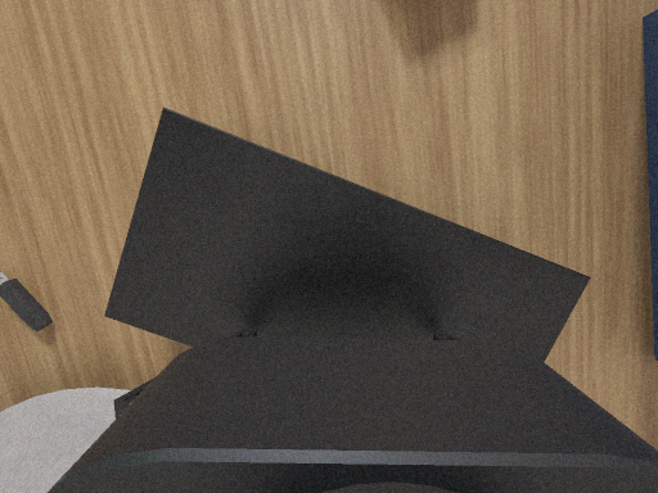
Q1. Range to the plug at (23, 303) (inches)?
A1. Approx. 8.1 in.

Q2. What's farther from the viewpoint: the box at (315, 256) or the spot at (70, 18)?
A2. The spot at (70, 18).

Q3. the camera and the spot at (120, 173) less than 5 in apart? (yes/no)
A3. No.

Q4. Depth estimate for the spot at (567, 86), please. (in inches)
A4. Approx. 7.6 in.

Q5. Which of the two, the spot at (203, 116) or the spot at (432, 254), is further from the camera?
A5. The spot at (203, 116).

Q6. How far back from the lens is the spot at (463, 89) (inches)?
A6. Approx. 7.6 in.

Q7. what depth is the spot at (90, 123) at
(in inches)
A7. Approx. 7.7 in.

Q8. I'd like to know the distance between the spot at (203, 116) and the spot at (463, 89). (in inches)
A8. Approx. 6.2 in.

